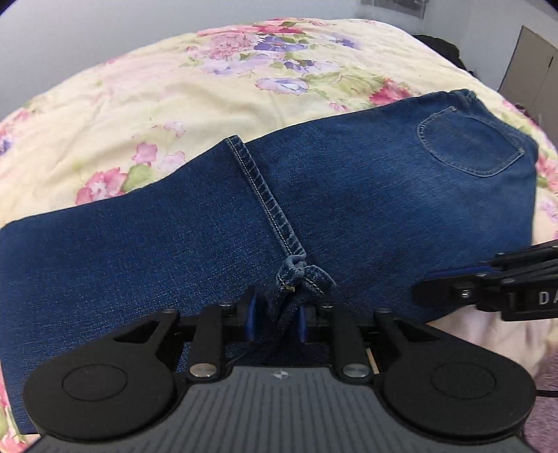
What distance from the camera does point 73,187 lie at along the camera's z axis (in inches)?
8.72

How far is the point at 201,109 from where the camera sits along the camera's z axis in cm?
29.0

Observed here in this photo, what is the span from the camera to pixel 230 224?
19.4cm

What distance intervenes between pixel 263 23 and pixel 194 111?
1.749 ft

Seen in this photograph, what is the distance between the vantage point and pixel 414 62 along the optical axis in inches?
17.63

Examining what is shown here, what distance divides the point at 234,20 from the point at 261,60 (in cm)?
136.2

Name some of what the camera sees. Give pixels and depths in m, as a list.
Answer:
- floral bedspread (174, 91): 0.321 m

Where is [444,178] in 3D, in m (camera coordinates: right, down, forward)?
(0.177, -0.059, 0.238)

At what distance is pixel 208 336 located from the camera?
0.253ft

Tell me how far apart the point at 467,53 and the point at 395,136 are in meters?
2.96

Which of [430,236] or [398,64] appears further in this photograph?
[398,64]

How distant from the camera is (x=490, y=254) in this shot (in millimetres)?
187

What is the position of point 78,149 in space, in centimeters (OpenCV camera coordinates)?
(-26.8, -11.1, 25.3)

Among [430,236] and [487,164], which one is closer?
[430,236]

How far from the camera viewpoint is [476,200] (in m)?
0.22

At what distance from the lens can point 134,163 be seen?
24.4 cm

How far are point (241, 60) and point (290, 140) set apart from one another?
25.8cm

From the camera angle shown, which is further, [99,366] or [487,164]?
[487,164]
